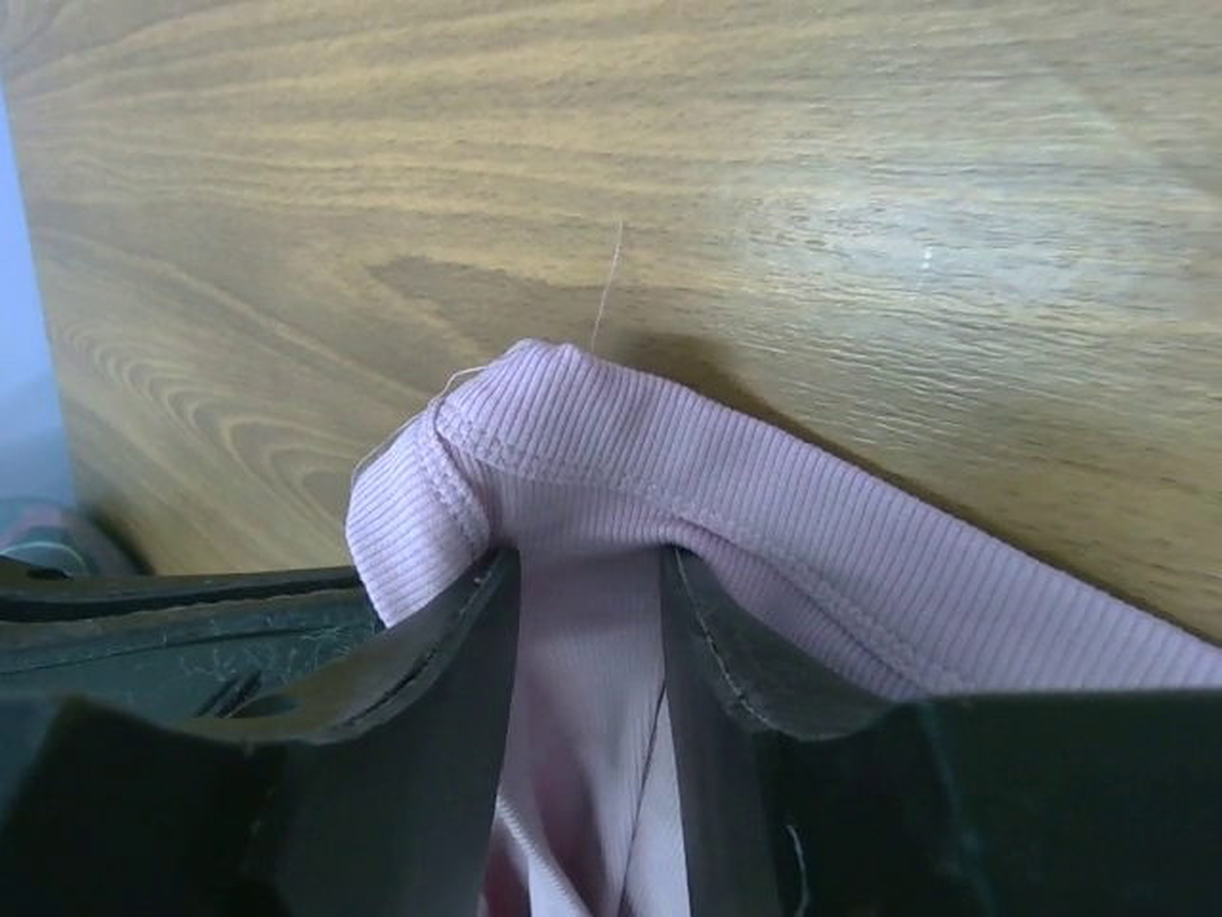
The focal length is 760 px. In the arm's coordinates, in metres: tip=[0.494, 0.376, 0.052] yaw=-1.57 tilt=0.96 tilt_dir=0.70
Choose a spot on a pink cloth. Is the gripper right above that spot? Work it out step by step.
Pink cloth: pixel (566, 457)
Going straight down, the gripper lands at: (588, 561)
Offset right in the image ≈ 0.010 m, after correcting for the viewing angle (in raw pixels, the point is left of the landing spot)
Offset up in the image ≈ 0.024 m
Image right, in the arm's axes = (cos(yaw), sin(yaw)) = (cos(-1.57), sin(-1.57)) = (0.001, -1.000)
Image up, in the arm's axes = (-sin(yaw), cos(yaw)) = (1.000, 0.001)
Move = offset right · image right + offset up · image up = 0.010 · (0.001, -1.000) + 0.024 · (1.000, 0.001) = (0.024, -0.010) m
New position = tip + move = (0.494, 0.376) + (0.024, -0.010) = (0.518, 0.366) m
Length of the move = √(0.024² + (-0.010)²) = 0.026 m
Lined up (within 0.02 m)? 0.026 ≥ 0.02, so no
